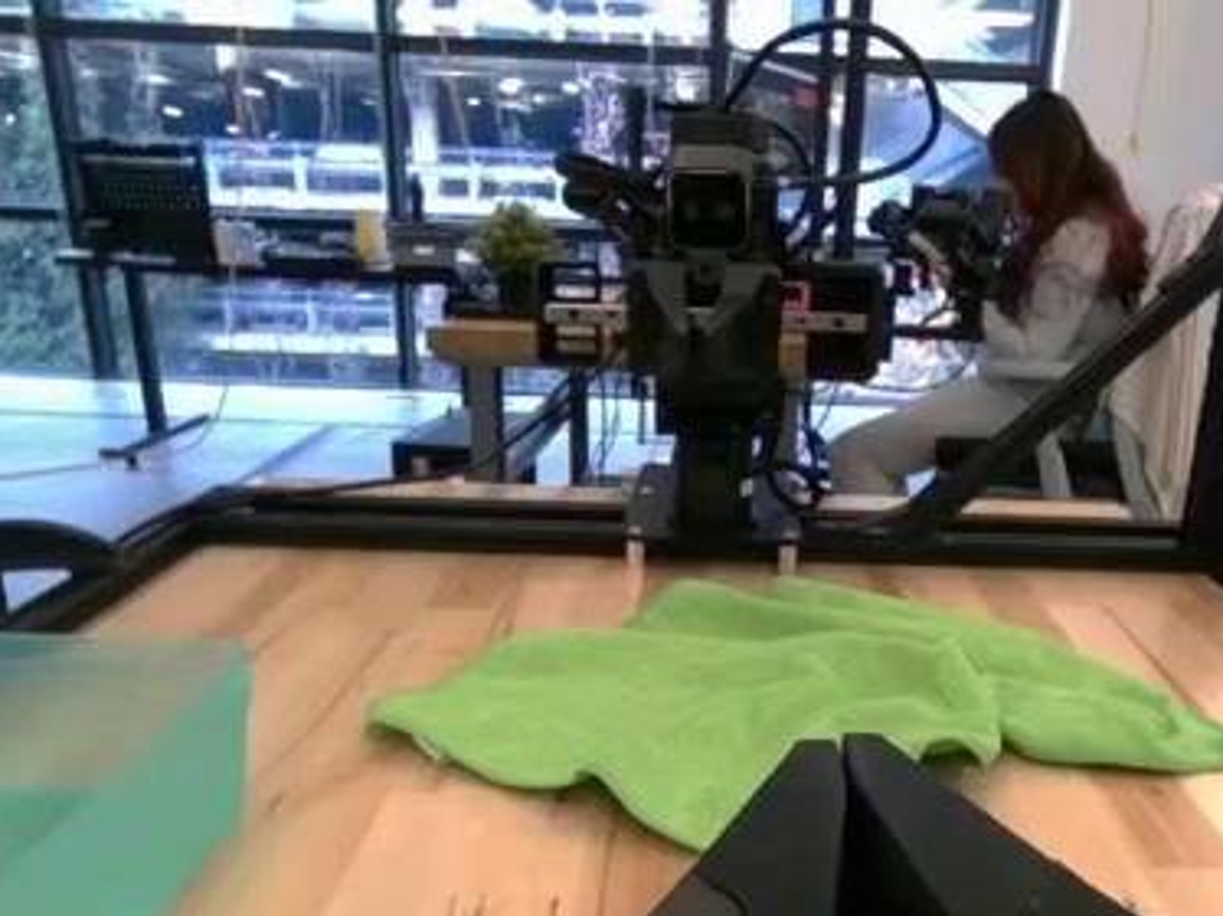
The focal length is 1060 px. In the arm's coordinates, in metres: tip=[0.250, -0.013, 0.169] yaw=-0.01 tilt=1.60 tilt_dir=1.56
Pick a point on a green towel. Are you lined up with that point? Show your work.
Green towel: pixel (792, 691)
Where the gripper would land if it went straight down: below the picture
Error right in the picture ≈ 0.024 m
Error up in the picture ≈ 0.386 m
Picture right, in the arm's axes = (cos(yaw), sin(yaw)) = (cos(-0.01), sin(-0.01)) = (1.000, -0.010)
Picture up, in the arm's axes = (-sin(yaw), cos(yaw)) = (0.010, 1.000)
Move = error right × picture right + error up × picture up = 0.024 × (1.000, -0.010) + 0.386 × (0.010, 1.000) = (0.028, 0.386) m
Target = tip + move = (0.250, -0.013) + (0.028, 0.386) = (0.278, 0.373) m
Distance to move = √(0.028² + 0.386²) = 0.387 m
Lined up (within 0.02 m)? 0.387 ≥ 0.02, so no
